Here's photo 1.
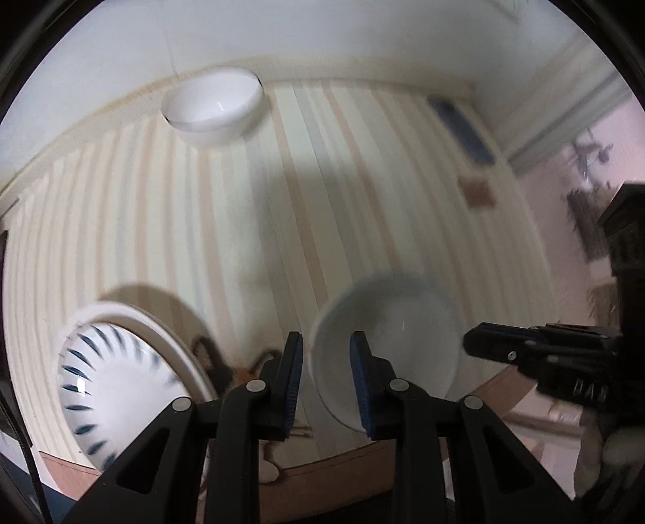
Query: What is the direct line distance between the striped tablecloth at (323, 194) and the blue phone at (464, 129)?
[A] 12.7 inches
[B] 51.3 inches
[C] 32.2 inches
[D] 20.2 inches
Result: [A]
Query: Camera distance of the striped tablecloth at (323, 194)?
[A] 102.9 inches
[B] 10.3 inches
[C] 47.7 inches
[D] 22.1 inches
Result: [B]
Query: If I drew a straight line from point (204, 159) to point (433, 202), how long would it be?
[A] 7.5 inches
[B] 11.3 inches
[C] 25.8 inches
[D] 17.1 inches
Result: [B]
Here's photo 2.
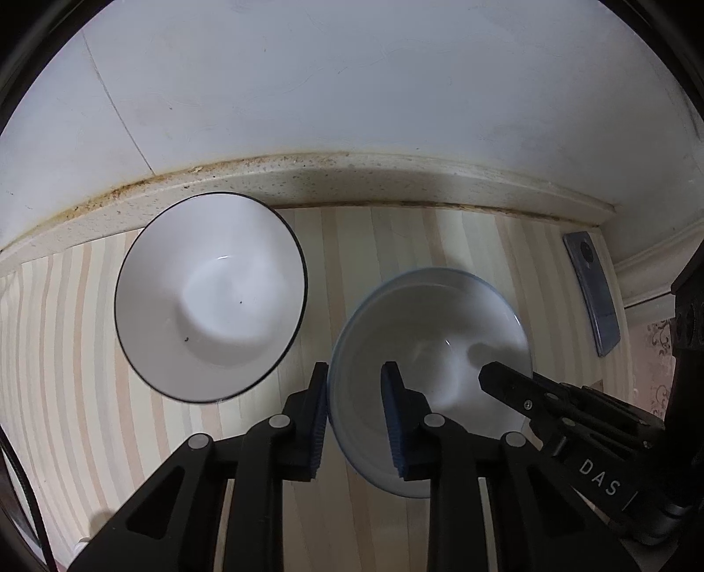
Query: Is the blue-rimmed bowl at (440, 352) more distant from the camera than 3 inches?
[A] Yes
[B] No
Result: [A]
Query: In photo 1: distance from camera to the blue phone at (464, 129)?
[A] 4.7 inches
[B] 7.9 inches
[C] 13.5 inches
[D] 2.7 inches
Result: [C]
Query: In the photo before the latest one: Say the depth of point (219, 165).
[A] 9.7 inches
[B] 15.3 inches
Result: [A]
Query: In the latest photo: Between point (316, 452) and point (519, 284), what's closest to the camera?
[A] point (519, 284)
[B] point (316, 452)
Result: [B]
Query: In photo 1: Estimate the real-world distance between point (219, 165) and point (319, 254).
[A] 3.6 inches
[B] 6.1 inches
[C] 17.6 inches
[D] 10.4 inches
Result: [B]
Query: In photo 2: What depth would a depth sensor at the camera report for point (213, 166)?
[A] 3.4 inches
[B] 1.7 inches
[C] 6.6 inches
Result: [C]
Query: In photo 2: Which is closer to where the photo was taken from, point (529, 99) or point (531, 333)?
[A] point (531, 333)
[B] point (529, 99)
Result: [B]
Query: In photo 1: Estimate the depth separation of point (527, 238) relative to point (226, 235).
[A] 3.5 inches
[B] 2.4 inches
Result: [A]
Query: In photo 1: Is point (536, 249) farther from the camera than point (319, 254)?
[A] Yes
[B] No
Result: [A]
